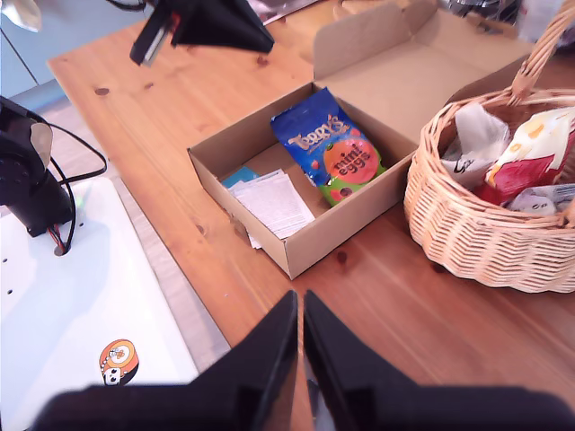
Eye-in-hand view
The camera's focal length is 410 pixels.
Q1. Taking point 168,135 as the reference, how far behind it is point 140,74 in depth? Measure in mm.
A1. 122 millimetres.

Q2. Taking point 357,194 as the reference, how far behind it is point 331,144 in depth? Measure in mm.
A2. 85 millimetres.

Q3. Taking point 552,301 as the reference, how far behind it is point 347,144 in depth? Measure in mm.
A3. 104 millimetres.

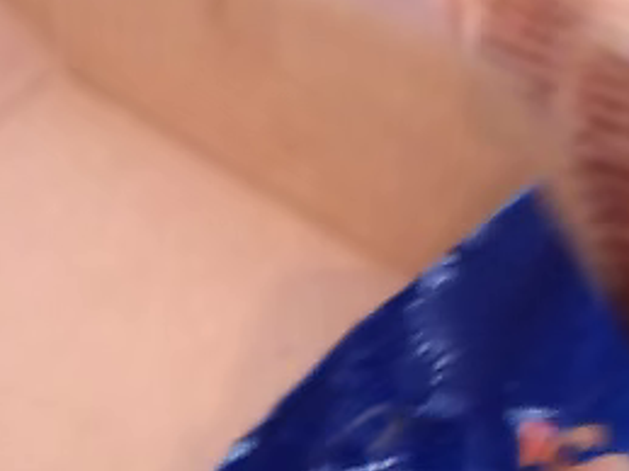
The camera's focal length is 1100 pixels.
Q4. Taking point 511,248 as the reference, how far behind it is point 375,3 in depth? Measure in mm.
A4. 202 millimetres.

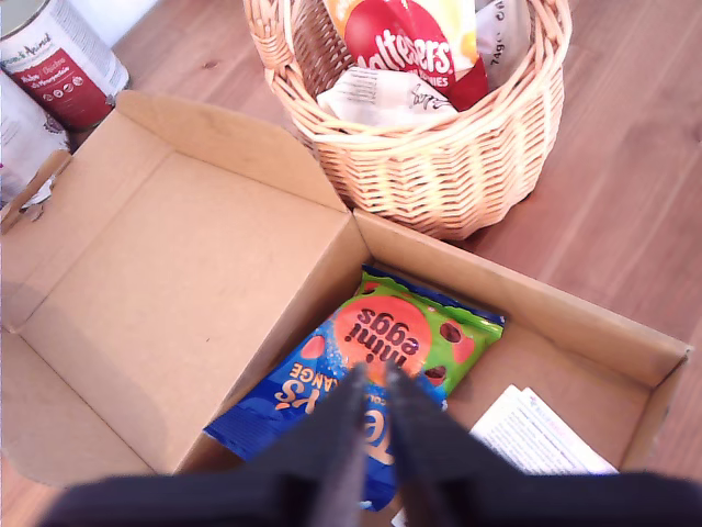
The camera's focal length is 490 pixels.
Q5. Taking the woven basket seen at 439,165 as the reference, how far behind it is the cardboard box seen at 166,276 in depth? Measure in mm.
A5. 65 millimetres.

